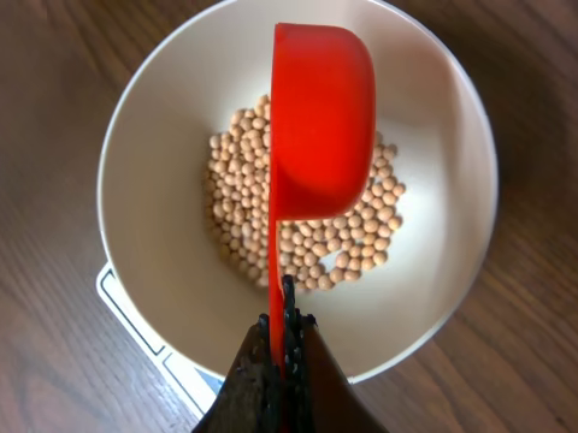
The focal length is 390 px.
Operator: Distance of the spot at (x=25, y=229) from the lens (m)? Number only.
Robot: 0.31
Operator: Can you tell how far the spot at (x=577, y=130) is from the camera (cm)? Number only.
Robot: 23
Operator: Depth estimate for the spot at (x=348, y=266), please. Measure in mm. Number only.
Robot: 212
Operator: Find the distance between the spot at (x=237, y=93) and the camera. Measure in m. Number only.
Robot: 0.21
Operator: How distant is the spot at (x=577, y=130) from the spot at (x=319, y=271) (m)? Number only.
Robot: 0.17
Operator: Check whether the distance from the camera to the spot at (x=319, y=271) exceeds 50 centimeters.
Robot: No.
